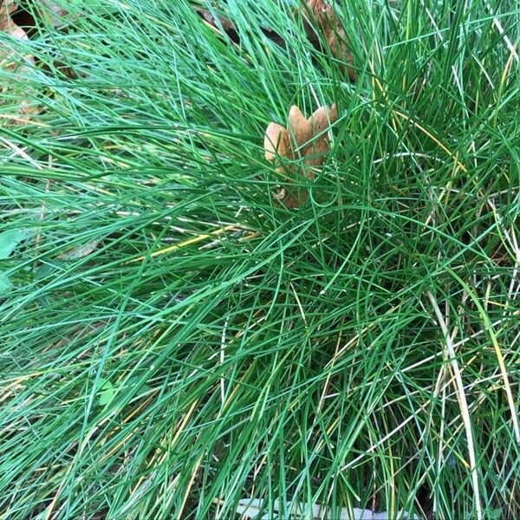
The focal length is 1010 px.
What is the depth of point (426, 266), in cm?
60.1
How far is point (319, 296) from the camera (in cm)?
61.1
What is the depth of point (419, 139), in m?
0.65
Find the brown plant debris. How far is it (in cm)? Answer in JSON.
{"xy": [299, 147], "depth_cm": 63.9}
